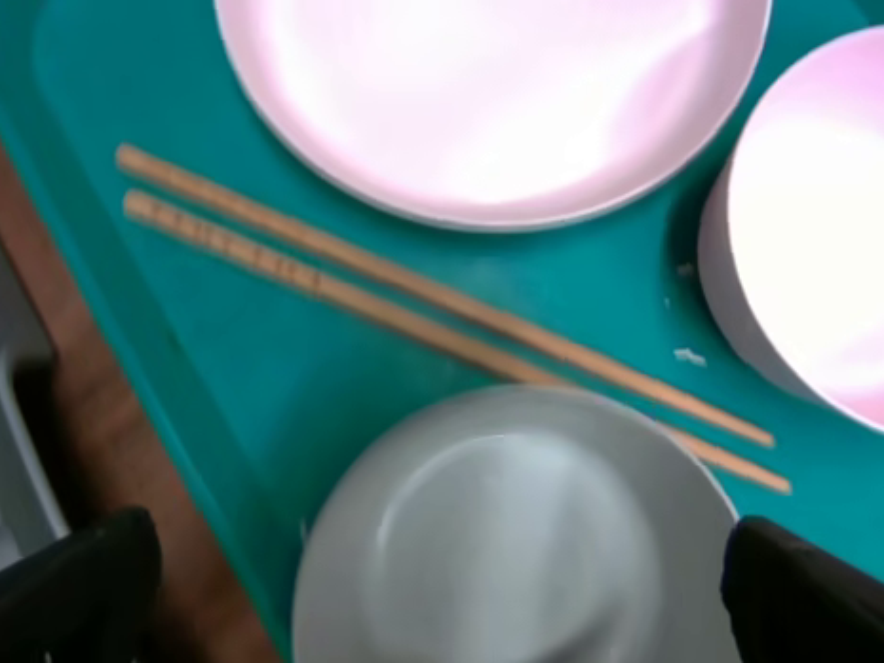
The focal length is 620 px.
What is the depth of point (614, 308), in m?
0.210
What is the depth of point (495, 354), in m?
0.205
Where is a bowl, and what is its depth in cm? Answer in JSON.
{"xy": [875, 255], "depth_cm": 21.0}
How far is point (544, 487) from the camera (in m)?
0.200
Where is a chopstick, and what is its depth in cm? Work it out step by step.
Position in the image: (141, 166)
Opposite edges: (116, 153), (772, 443)
Size in pixels = √((772 − 116)² + (443 − 153)²) = 717 px
True size ≈ 24.3 cm
Distance from the camera = focal length × true size ÷ size in pixels = 620 × 24.3 ÷ 717 = 21.0 cm
